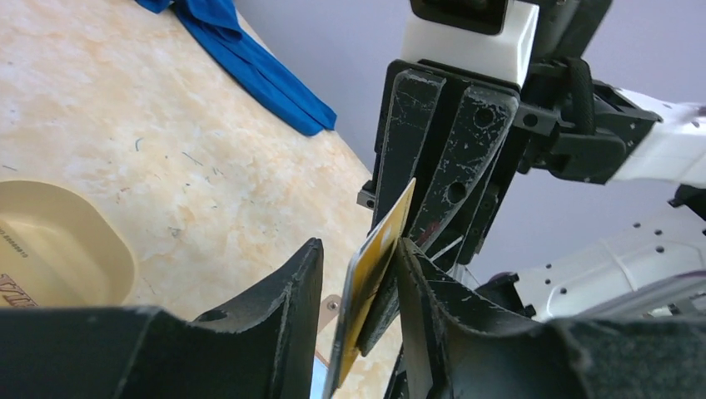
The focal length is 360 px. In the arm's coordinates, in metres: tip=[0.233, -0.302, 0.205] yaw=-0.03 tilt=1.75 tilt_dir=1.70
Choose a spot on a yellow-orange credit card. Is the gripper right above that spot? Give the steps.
Yellow-orange credit card: at (366, 266)
Going straight down, the gripper lands at: (358, 246)
Gap right in the picture ≈ -0.008 m, ignoring height (the point only appears right of the landing spot because of the viewpoint)
Gap up in the picture ≈ -0.027 m
Picture right, in the arm's axes = (cos(yaw), sin(yaw)) = (cos(-0.03), sin(-0.03)) = (1.000, -0.030)
Picture up, in the arm's axes = (-sin(yaw), cos(yaw)) = (0.030, 1.000)
Move = gap right × picture right + gap up × picture up = -0.008 × (1.000, -0.030) + (-0.027) × (0.030, 1.000) = (-0.009, -0.027) m
New position = tip + move = (0.233, -0.302) + (-0.009, -0.027) = (0.224, -0.329) m
Distance to move = √((-0.009)² + (-0.027)²) = 0.028 m
Lined up (within 0.02 m)? 0.028 ≥ 0.02, so no
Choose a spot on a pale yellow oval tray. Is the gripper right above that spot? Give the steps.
Pale yellow oval tray: at (67, 263)
Going straight down, the gripper lands at: (358, 246)
Gap right in the picture ≈ -0.097 m
Gap up in the picture ≈ 0.060 m, ignoring height (the point only appears below the landing spot because of the viewpoint)
Picture right, in the arm's axes = (cos(yaw), sin(yaw)) = (cos(-0.03), sin(-0.03)) = (1.000, -0.030)
Picture up, in the arm's axes = (-sin(yaw), cos(yaw)) = (0.030, 1.000)
Move = gap right × picture right + gap up × picture up = -0.097 × (1.000, -0.030) + 0.060 × (0.030, 1.000) = (-0.095, 0.063) m
New position = tip + move = (0.233, -0.302) + (-0.095, 0.063) = (0.138, -0.239) m
Distance to move = √((-0.095)² + 0.063²) = 0.114 m
Lined up (within 0.02 m)? 0.114 ≥ 0.02, so no
